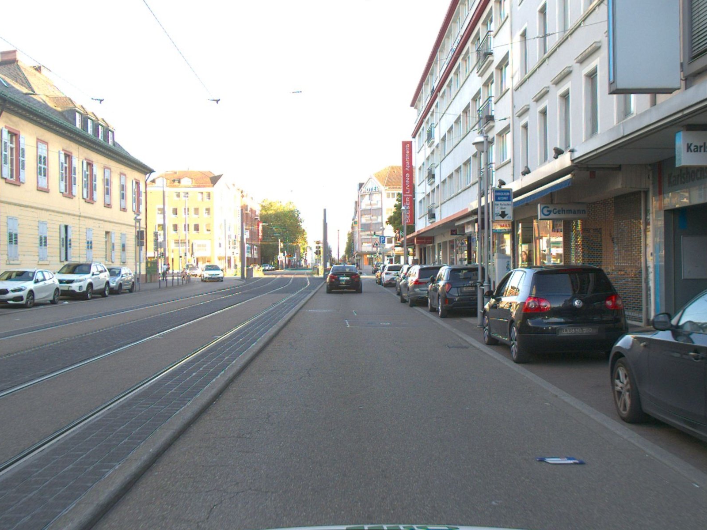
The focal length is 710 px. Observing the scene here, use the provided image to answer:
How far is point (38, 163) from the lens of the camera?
3834 cm

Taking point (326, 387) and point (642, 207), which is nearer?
point (326, 387)

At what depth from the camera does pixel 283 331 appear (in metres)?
16.3

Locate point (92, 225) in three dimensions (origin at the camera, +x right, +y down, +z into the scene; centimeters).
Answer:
(-1686, -242, 4640)

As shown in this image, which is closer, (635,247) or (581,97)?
(635,247)

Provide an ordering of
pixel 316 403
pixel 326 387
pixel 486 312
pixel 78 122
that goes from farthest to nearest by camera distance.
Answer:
pixel 78 122, pixel 486 312, pixel 326 387, pixel 316 403

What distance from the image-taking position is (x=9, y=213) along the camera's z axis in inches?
1376

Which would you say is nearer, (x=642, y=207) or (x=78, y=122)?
(x=642, y=207)

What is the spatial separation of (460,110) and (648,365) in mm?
35800

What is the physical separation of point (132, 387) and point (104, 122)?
48873 millimetres

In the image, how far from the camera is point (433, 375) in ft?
32.8

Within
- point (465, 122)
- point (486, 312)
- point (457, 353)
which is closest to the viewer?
point (457, 353)

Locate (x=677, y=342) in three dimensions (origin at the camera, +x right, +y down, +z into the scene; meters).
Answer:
(2.71, 0.61, 5.93)

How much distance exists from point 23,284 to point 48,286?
179cm

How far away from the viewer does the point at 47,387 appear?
8705 mm

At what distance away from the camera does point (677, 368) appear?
594cm

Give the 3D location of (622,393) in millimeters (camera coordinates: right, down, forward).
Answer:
(2731, 1243, 7207)

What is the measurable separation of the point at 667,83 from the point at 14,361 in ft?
40.9

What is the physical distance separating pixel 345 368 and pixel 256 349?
7.43ft

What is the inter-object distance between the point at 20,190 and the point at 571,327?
32.9m

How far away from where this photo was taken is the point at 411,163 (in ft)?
220

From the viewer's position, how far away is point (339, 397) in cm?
836

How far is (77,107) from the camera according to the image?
46.7 m
